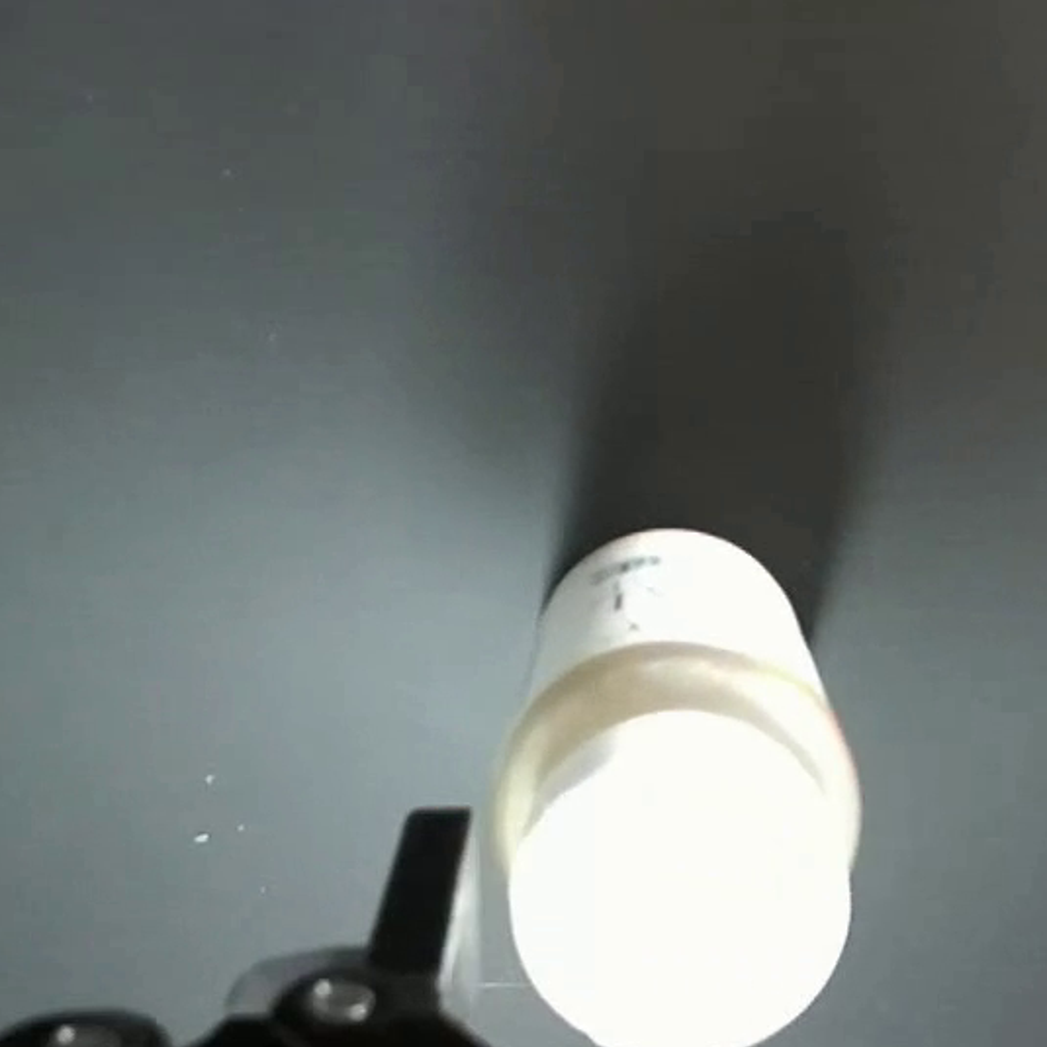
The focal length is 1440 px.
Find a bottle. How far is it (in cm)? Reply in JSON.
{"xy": [682, 885], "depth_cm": 17.0}
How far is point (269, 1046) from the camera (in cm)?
11.2
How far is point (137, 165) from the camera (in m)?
0.249
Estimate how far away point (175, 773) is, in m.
0.285
